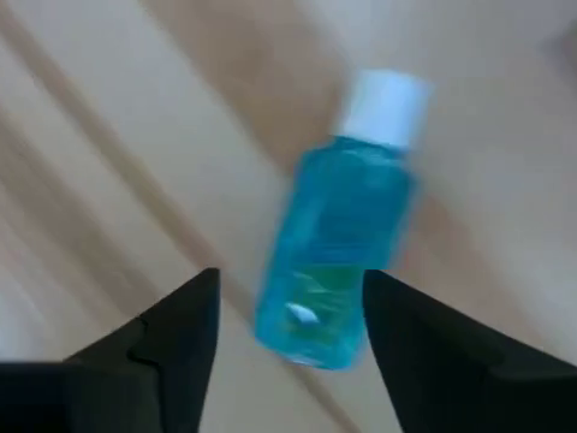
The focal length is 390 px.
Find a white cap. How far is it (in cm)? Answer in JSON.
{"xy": [385, 108], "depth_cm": 11.8}
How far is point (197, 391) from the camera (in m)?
0.082
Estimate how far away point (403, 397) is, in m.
0.082
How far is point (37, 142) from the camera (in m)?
0.132
